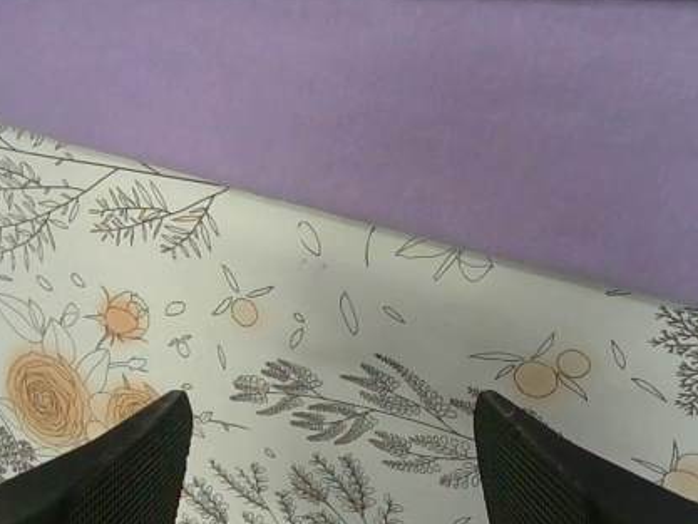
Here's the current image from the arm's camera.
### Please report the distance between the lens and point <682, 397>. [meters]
0.17

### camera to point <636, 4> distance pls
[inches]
6

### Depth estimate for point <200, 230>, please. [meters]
0.20

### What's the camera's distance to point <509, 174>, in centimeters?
17

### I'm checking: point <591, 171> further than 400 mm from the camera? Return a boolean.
false

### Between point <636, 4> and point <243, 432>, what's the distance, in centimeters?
16

